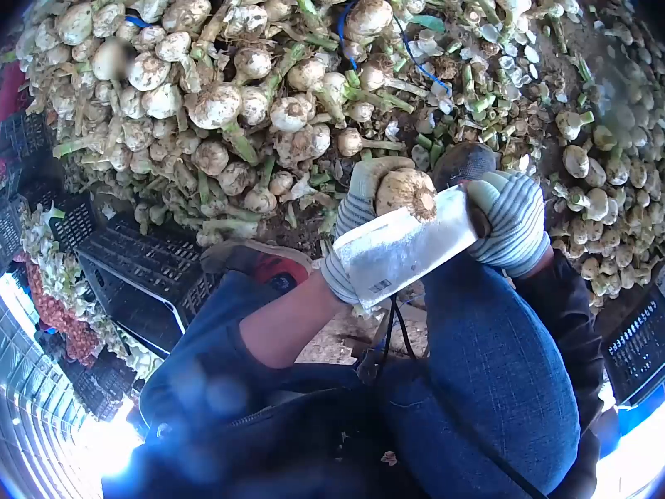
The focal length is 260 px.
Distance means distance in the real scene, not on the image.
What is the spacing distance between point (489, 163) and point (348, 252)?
306 millimetres

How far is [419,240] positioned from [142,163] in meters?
0.467

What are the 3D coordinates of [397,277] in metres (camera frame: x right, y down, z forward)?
(0.046, 0.019, 0.176)

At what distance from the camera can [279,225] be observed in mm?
576

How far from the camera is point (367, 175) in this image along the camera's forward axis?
18.9 centimetres

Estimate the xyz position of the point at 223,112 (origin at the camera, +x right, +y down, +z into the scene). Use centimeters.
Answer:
(-12.1, -15.3, 23.6)

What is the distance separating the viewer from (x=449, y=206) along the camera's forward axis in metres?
0.195

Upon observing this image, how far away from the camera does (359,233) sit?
0.167m

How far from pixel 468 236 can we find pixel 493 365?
0.111 meters

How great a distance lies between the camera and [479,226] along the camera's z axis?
0.202 metres

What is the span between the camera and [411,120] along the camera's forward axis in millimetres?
374

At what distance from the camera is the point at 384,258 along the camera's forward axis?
0.565 feet

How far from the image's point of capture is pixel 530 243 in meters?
0.193

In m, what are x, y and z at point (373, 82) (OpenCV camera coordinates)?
(0.061, -0.248, 0.316)

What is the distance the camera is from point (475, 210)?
0.203 m
